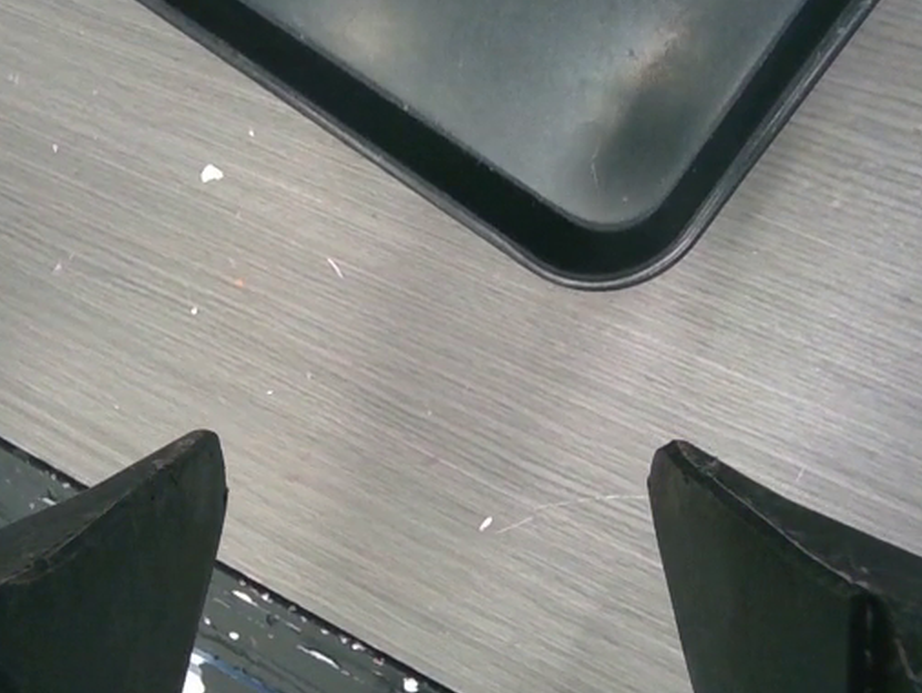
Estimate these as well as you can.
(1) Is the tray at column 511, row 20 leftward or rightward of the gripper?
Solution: Right.
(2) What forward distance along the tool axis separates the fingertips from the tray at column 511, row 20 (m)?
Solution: 0.172 metres.
